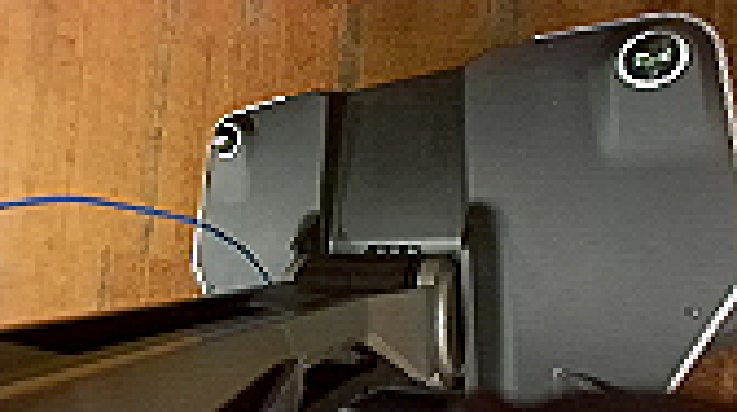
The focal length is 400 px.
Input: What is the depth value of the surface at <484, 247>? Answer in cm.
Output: 38.8
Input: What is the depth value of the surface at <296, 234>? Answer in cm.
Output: 51.4
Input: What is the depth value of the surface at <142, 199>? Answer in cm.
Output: 112.7
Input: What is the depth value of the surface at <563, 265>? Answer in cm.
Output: 37.1
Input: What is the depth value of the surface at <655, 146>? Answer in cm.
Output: 35.8
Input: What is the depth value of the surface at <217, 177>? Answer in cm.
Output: 60.3
